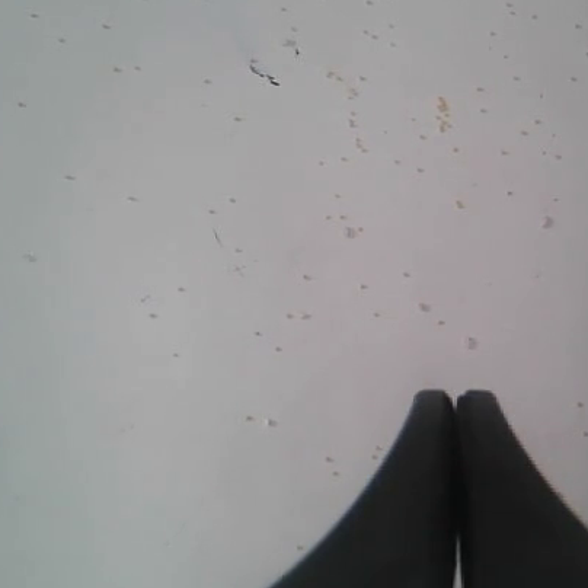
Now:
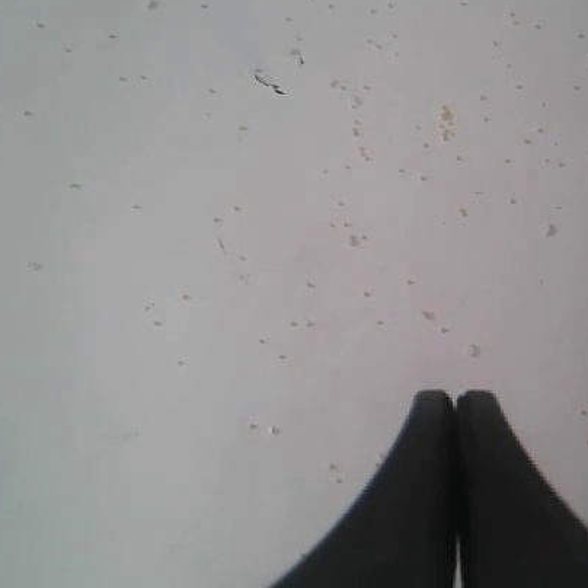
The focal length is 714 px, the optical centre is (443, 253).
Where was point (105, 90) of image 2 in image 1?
[99, 82]
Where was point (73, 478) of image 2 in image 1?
[68, 470]
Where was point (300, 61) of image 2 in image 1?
[296, 52]
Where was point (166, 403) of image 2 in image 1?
[162, 396]
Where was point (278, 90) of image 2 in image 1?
[274, 81]
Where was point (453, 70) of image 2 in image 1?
[449, 61]
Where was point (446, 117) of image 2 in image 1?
[442, 108]
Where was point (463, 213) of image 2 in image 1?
[460, 205]
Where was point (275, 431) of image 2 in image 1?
[272, 423]
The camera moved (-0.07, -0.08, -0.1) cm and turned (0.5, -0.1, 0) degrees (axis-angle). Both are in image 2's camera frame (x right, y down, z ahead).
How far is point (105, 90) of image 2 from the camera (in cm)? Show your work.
Match in image 1: (99, 82)
Lens distortion: small
With the camera's turn undone = (99, 82) rotated by (-0.5, 0.1, 0) degrees = (101, 89)
Parallax in x = 101 − 105 = -4 px, too small to triangulate
Estimated depth ≈ 29.3 cm
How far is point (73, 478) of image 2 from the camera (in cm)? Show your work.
Match in image 1: (68, 470)
Lens distortion: small
With the camera's turn undone = (68, 470) rotated by (-0.5, 0.1, 0) degrees = (69, 477)
Parallax in x = 69 − 73 = -4 px, too small to triangulate
Estimated depth ≈ 26.8 cm
